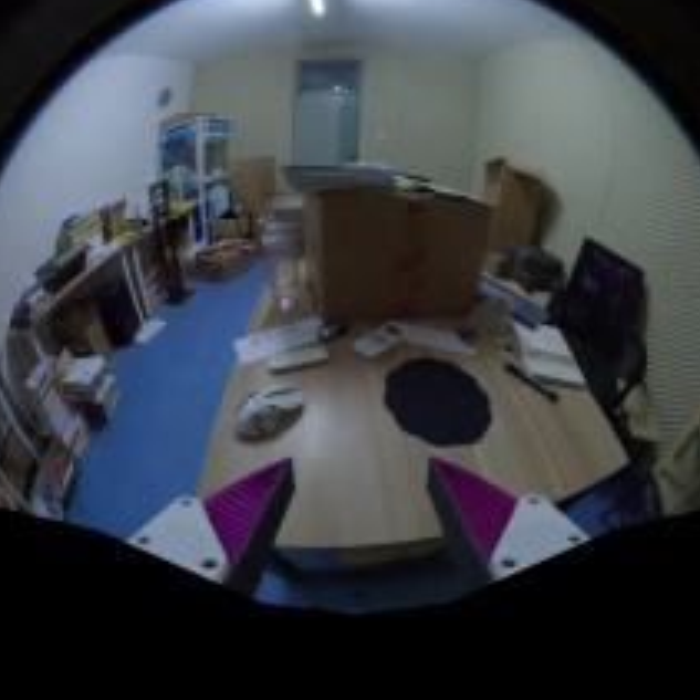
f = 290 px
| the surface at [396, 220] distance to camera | 55.8cm |
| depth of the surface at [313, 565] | 84.0cm |
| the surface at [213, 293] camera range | 244.1cm |
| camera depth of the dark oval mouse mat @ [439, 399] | 50.5cm |
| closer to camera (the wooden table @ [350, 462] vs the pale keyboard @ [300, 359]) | the wooden table |
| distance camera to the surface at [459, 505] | 10.0cm |
